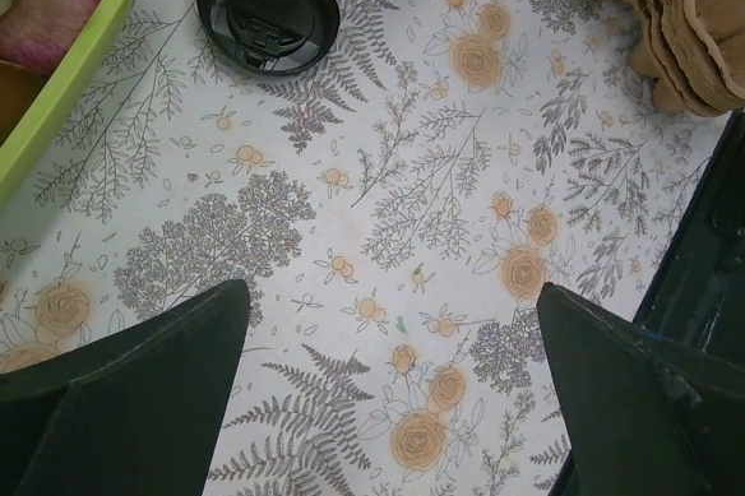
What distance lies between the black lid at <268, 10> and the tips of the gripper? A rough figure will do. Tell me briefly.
Approximately 272mm.
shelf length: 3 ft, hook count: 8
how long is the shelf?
the shelf is 3 ft long.
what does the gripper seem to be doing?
it's open over the patterned surface with nothing between its fingers, so it may be about to pick something up, but the exact task isn't clear.
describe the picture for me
it's a view past two dark gripper fingers onto a white surface printed with ferns and orange flowers, with a few items around the edges like a black lid and some brown molded cardboard.
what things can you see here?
a black lid, part of a green container with something purplish and something brown in it, brown molded cardboard, a dark object at the right edge and two dark gripper fingers, all over a floral-patterned surface.
